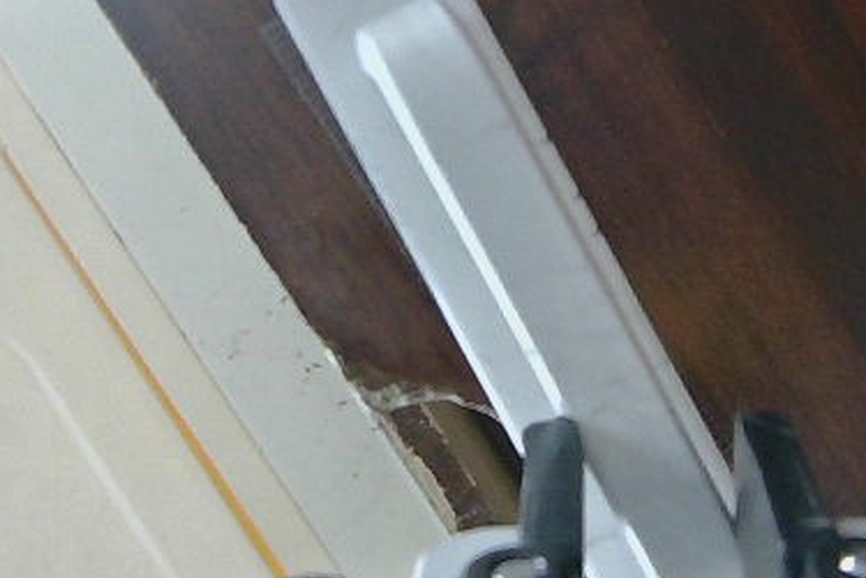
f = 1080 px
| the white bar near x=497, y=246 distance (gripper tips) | 0.040 m |
